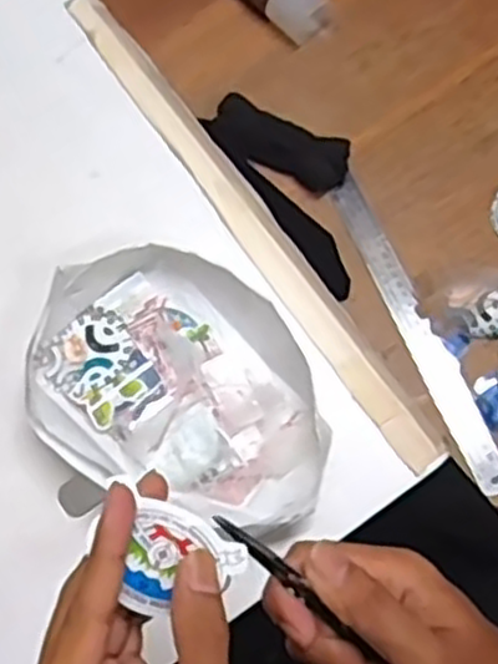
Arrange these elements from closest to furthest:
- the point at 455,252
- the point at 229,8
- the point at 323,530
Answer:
the point at 323,530
the point at 455,252
the point at 229,8

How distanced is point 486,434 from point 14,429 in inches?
15.28

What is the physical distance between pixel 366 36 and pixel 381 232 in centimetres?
19.6

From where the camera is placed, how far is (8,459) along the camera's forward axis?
550 mm

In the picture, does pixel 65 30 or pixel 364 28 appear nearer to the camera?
pixel 65 30

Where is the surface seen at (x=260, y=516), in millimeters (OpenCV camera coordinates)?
(7, 109, 497)

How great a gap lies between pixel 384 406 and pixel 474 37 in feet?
1.42

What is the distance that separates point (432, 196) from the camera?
790mm

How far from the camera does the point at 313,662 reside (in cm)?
35.3

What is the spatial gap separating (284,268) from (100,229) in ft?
0.43

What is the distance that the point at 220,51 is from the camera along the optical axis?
83.4 centimetres

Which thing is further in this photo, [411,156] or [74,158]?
[411,156]

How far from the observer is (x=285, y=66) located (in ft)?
2.69

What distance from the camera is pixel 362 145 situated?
794mm

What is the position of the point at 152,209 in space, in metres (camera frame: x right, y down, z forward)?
(-0.067, -0.084, 0.594)

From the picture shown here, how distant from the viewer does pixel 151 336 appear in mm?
560

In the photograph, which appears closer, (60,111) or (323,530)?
(323,530)

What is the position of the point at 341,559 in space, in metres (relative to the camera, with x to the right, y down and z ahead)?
(0.038, 0.094, 0.346)

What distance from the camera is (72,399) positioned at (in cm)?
54.6

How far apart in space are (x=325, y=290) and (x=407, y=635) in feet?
0.99

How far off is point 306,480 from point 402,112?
1.383 feet

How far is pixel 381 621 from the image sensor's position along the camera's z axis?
13.23 inches

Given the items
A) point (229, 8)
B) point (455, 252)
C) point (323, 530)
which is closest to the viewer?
point (323, 530)
